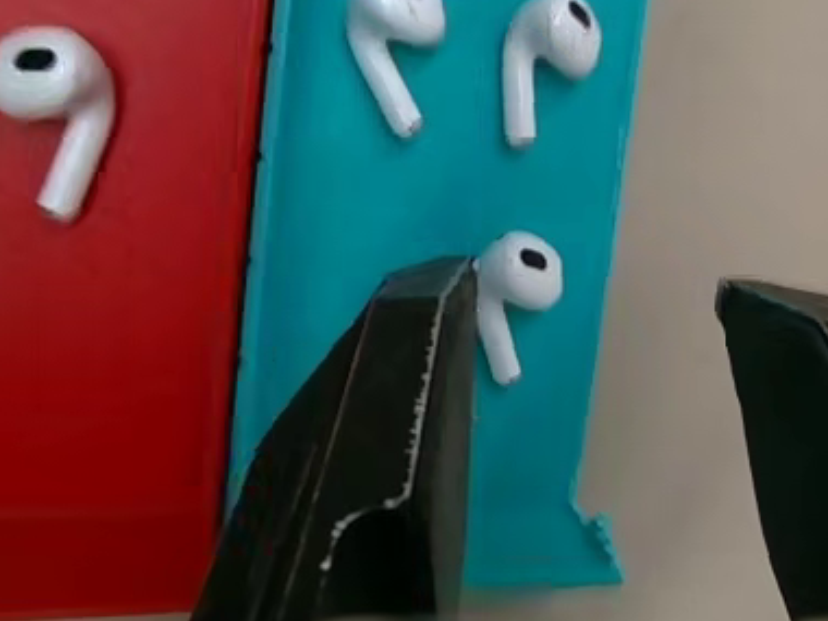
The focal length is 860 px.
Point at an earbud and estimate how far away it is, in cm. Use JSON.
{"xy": [44, 72], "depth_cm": 13.1}
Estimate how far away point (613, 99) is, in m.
0.180
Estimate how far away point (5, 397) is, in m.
0.146
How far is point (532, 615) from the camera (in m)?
0.187
